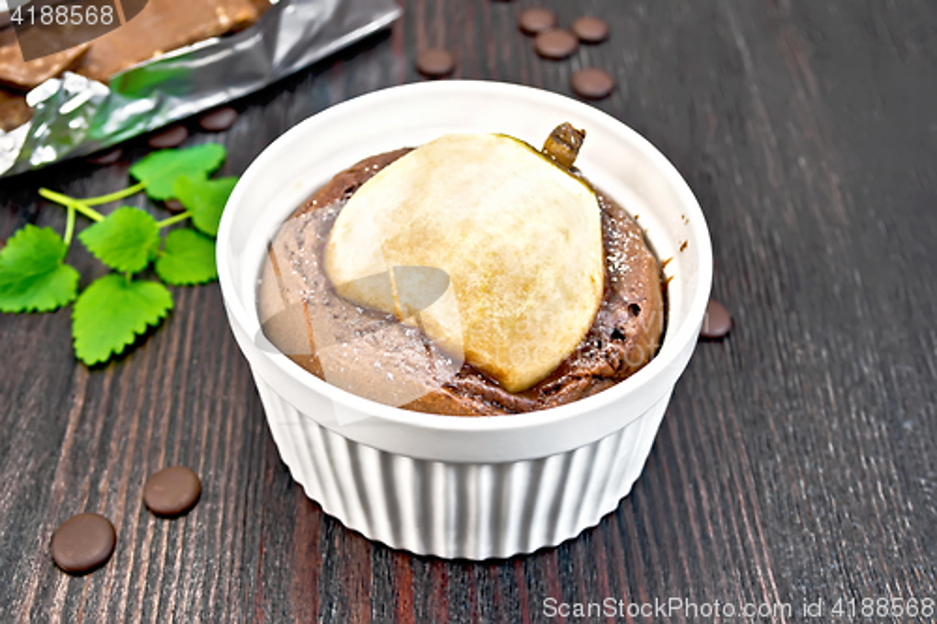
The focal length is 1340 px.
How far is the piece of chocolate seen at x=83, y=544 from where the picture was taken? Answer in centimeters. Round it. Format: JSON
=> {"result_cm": 27}
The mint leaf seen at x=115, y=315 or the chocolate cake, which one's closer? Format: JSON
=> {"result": "chocolate cake"}
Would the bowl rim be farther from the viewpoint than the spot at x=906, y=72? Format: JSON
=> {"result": false}
